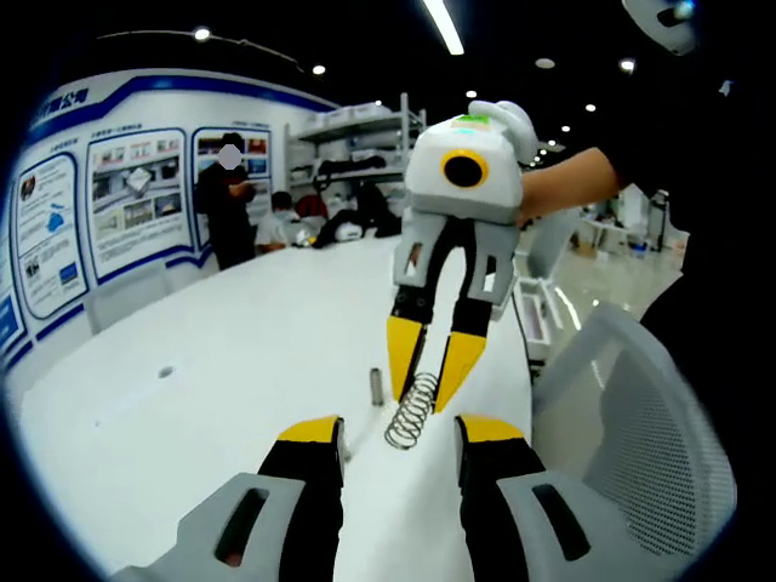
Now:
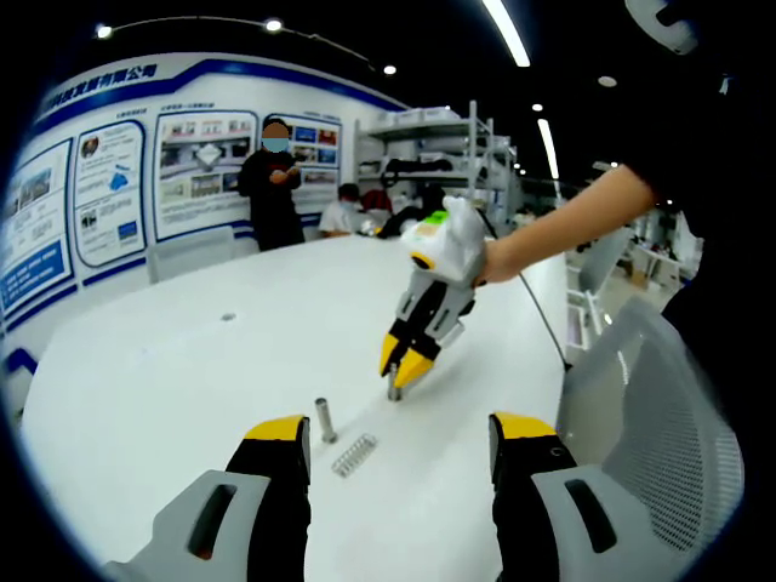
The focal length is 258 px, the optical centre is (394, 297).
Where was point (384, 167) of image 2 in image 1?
[317, 171]
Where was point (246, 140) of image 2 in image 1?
[175, 159]
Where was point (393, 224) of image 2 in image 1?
[328, 231]
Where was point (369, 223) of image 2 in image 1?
[303, 233]
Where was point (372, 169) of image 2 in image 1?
[305, 174]
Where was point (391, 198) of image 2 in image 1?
[325, 201]
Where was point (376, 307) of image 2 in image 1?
[315, 336]
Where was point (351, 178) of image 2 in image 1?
[282, 186]
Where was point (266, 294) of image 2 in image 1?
[201, 334]
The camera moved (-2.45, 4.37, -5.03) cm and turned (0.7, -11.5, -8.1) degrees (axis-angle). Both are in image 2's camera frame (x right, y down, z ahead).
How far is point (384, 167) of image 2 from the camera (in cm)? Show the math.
Match in image 1: (317, 171)
Lens distortion: too large to triangulate
Depth by eye ≈ 269.3 cm
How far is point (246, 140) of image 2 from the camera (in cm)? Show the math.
Match in image 1: (175, 159)
Lens distortion: too large to triangulate
Depth by eye ≈ 165.4 cm
